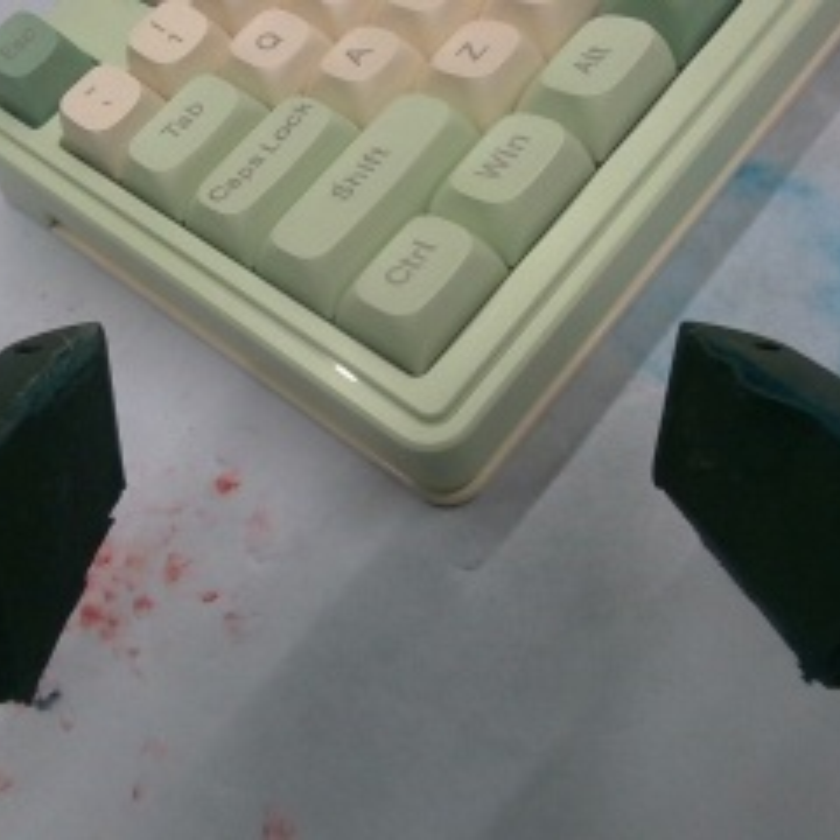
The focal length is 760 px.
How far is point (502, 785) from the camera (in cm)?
10.7
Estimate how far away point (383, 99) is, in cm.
13.4
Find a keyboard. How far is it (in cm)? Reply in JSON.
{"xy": [393, 183], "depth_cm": 12.1}
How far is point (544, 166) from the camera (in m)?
0.115
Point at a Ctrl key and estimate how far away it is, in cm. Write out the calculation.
Location: (414, 299)
Edge pixels: (372, 348), (468, 233)
Size in pixels = sqrt((468 - 372)**2 + (348 - 233)**2) = 150 px
Real size ~ 2.2 cm
Depth = focal length * real size / size in pixels = 760 * 2.2 / 150 = 11.1 cm
